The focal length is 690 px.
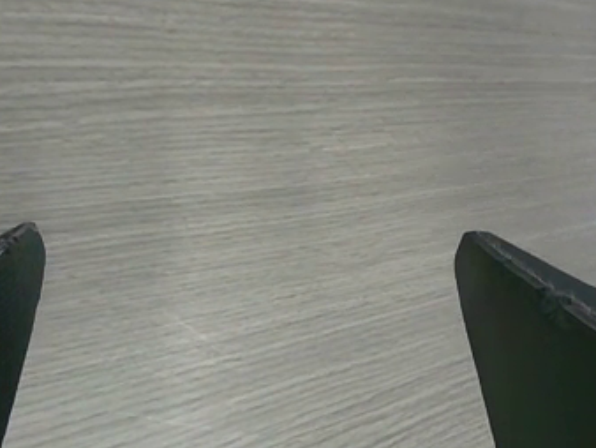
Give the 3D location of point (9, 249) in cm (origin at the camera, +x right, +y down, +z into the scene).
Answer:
(-5.4, 0.5, 12.9)

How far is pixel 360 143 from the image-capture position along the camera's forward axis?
301mm

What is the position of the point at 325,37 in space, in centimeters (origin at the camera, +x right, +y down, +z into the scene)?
(1.2, -8.0, 29.1)

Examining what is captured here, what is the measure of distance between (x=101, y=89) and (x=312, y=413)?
5.83 inches

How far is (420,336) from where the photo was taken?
31.8 cm

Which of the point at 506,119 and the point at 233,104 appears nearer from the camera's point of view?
the point at 233,104

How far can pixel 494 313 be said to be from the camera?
13.1cm

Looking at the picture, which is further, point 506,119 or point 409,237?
point 506,119

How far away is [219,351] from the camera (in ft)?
0.83

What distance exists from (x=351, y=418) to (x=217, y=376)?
0.223ft

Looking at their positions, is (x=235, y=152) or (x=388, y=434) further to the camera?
(x=388, y=434)

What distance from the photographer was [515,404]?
4.81 inches

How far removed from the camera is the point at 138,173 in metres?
0.24

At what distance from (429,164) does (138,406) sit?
0.17 m

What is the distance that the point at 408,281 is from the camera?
0.31m

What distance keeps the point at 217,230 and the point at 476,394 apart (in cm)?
16.1

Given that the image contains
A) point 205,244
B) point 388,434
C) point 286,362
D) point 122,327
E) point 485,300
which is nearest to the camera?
point 485,300

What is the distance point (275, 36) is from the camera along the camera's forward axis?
0.28 meters

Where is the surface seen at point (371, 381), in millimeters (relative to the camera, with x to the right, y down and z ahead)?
(30, 66, 298)

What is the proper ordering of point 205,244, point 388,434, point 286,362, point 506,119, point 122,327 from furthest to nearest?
point 506,119
point 388,434
point 286,362
point 205,244
point 122,327

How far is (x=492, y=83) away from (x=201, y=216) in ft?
0.62

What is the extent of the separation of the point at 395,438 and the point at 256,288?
0.10 m

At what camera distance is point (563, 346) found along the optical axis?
0.339 feet
